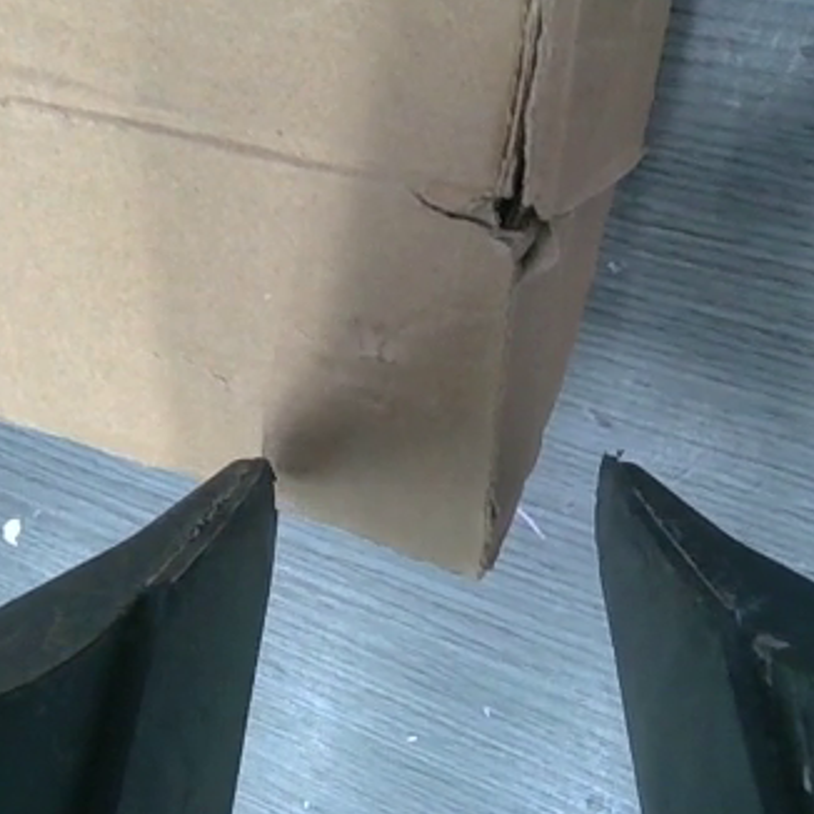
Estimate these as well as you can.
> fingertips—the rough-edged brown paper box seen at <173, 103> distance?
6.5 cm
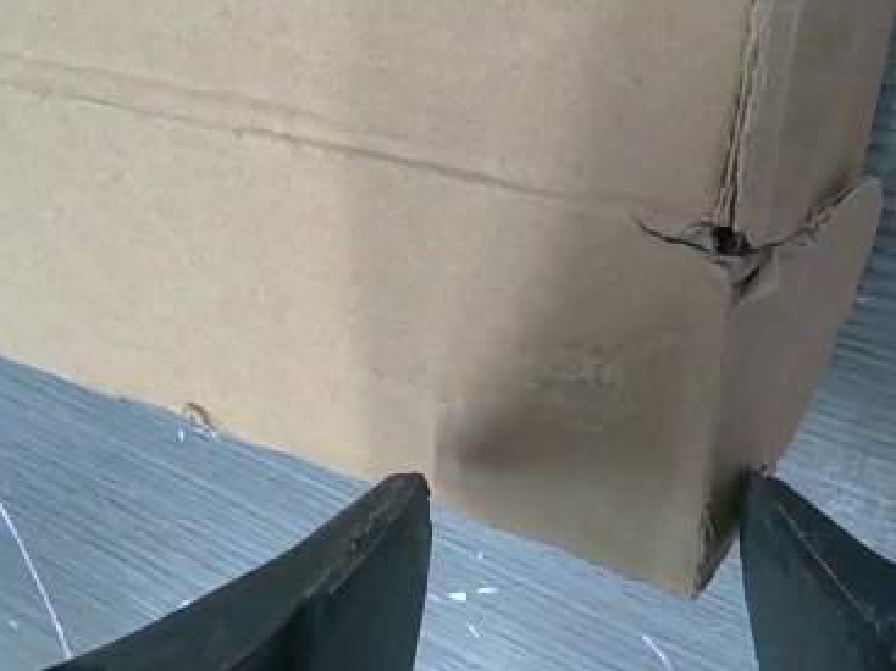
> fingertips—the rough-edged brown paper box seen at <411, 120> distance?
6.0 cm
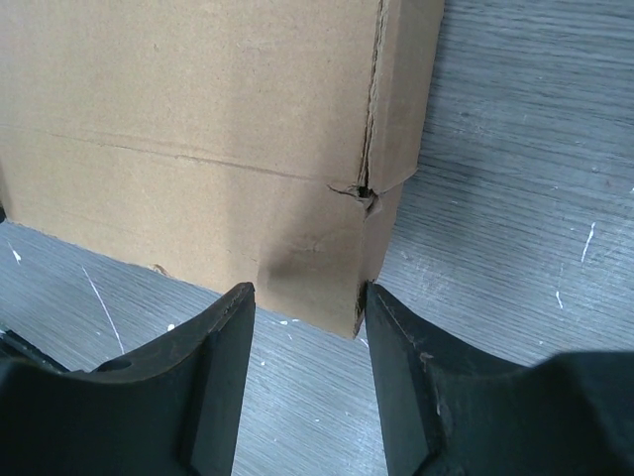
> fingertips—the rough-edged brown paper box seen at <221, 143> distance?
6.2 cm
